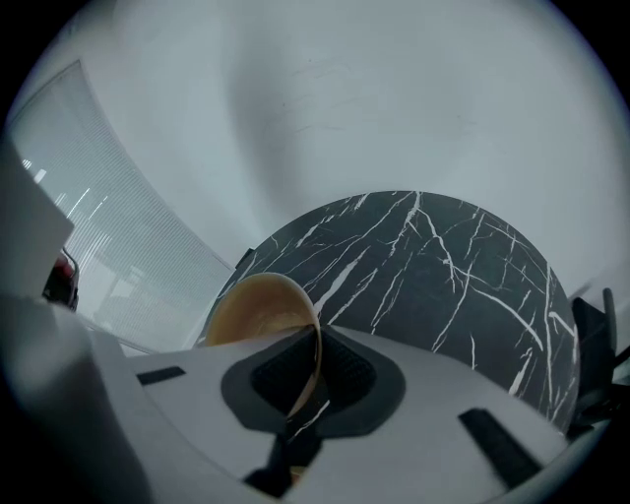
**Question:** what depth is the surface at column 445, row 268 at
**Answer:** 212 mm

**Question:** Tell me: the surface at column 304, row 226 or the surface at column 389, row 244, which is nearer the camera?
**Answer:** the surface at column 389, row 244

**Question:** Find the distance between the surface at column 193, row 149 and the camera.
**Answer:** 568 mm

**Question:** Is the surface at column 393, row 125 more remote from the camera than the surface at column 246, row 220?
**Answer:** no

